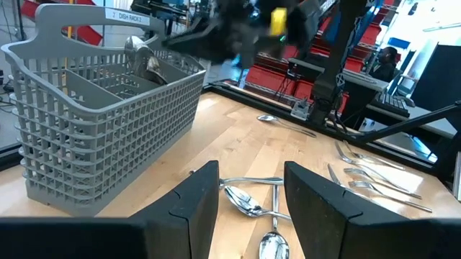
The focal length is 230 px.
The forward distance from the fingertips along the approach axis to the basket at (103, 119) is 12.0 cm.
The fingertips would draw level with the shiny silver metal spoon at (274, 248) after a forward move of 11.6 cm.
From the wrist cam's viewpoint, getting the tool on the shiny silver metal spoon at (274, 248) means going down.
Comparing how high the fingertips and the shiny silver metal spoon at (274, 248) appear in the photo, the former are higher.
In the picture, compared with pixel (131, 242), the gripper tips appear higher.
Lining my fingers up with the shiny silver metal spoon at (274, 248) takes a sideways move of 4.0 cm to the right.
